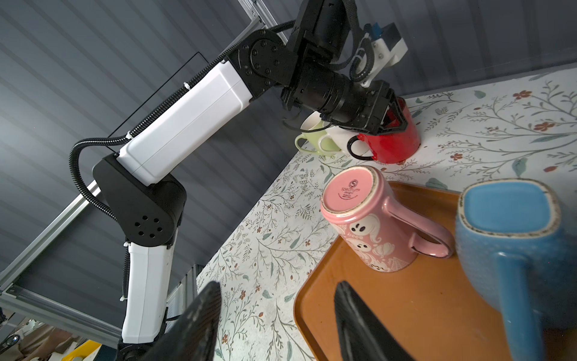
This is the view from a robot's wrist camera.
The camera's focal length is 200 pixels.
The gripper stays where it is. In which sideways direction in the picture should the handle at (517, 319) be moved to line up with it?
left

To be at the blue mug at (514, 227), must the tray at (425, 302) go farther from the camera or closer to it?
closer

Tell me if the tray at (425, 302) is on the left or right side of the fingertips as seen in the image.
right

